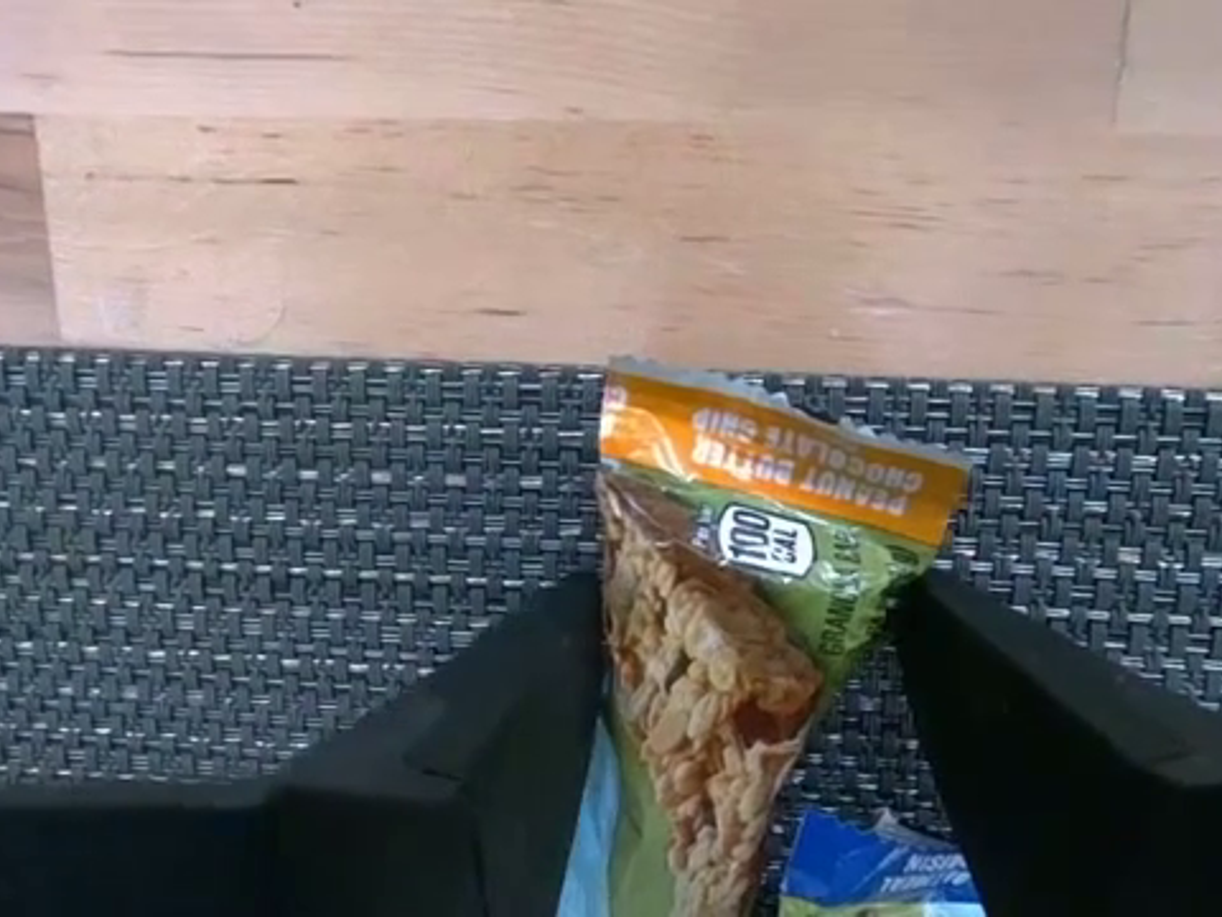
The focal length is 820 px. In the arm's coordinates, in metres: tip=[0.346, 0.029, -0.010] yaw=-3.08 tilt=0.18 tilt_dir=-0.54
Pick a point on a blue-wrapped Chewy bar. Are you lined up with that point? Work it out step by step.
Blue-wrapped Chewy bar: at (861, 874)
Going straight down, the gripper lands at: (752, 599)
Gap right in the picture ~ 0.017 m
Gap up in the picture ~ -0.042 m
Picture right, in the arm's axes = (cos(yaw), sin(yaw)) = (cos(-3.08), sin(-3.08)) = (-0.998, -0.062)
Picture up, in the arm's axes = (-sin(yaw), cos(yaw)) = (0.062, -0.998)
Move = gap right * picture right + gap up * picture up = 0.017 * (-0.998, -0.062) + (-0.042) * (0.062, -0.998) = (-0.020, 0.041) m
Goal = tip + move = (0.346, 0.029) + (-0.020, 0.041) = (0.326, 0.070) m
Length of the move = sqrt((-0.020)**2 + 0.041**2) = 0.046 m
Lined up (within 0.02 m)? 0.046 >= 0.02, so no
